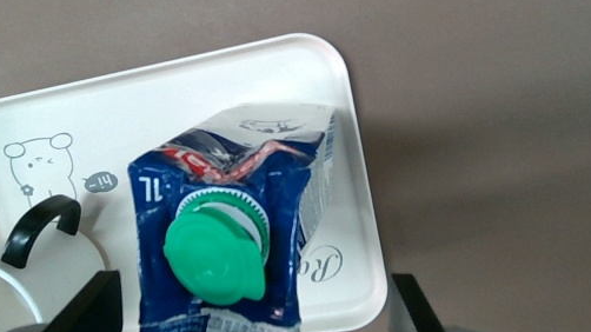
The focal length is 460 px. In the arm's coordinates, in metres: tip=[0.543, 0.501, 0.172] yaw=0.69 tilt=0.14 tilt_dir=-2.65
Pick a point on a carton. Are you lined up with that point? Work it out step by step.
Carton: at (223, 247)
Where the gripper would land: (260, 285)
Gap right in the image ~ -0.004 m
Gap up in the image ~ 0.025 m
Image right, in the arm's axes = (cos(yaw), sin(yaw)) = (cos(0.69), sin(0.69)) = (0.771, 0.637)
Image up, in the arm's axes = (-sin(yaw), cos(yaw)) = (-0.637, 0.771)
Move = gap right * image right + gap up * image up = -0.004 * (0.771, 0.637) + 0.025 * (-0.637, 0.771) = (-0.019, 0.017) m
Goal = tip + move = (0.543, 0.501) + (-0.019, 0.017) = (0.524, 0.518) m
Length of the move = sqrt((-0.019)**2 + 0.017**2) = 0.025 m
Lined up (within 0.02 m)? 0.025 >= 0.02, so no
